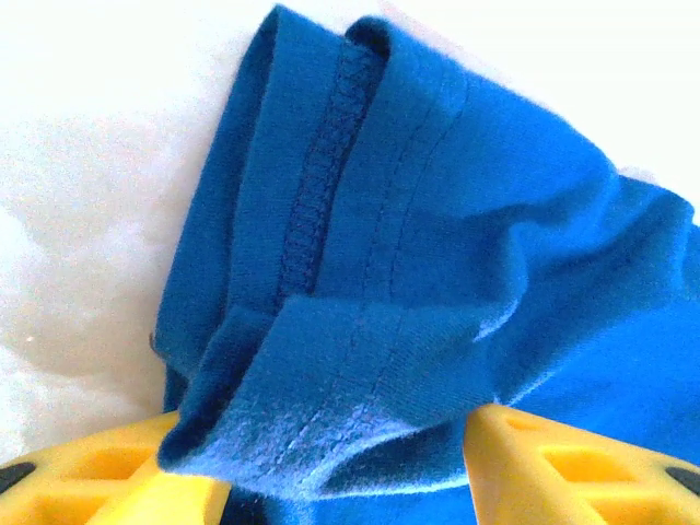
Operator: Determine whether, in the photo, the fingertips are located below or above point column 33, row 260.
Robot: Below.
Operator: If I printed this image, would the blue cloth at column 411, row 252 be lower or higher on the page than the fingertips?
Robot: Higher.
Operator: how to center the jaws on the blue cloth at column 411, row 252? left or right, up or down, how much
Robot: Right 1.3 centimeters, up 3.6 centimeters.
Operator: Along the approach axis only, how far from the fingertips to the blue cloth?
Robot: 1.1 centimeters.
